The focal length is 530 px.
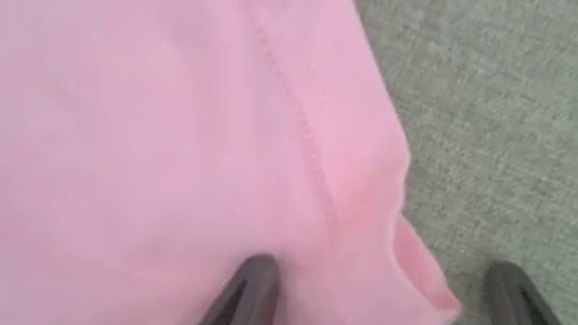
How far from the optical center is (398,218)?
93 millimetres

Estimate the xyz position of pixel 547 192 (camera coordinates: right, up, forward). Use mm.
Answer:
(46, -5, 91)

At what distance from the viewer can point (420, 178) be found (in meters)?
0.10

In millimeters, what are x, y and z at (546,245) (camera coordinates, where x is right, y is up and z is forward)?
(46, -15, 89)

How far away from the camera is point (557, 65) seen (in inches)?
3.74

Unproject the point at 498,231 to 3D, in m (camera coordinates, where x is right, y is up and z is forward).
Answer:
(0.038, -0.012, 0.090)

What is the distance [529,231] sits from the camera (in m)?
0.09

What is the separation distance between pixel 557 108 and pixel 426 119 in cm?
2.4

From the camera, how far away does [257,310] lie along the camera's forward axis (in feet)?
0.29

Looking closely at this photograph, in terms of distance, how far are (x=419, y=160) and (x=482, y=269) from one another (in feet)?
0.07

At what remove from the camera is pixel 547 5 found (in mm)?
98

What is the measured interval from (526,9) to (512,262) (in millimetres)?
47

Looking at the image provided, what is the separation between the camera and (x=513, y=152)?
93mm

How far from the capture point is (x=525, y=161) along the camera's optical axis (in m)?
0.09

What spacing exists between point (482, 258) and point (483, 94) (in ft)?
0.10

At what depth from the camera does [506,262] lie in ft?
0.29
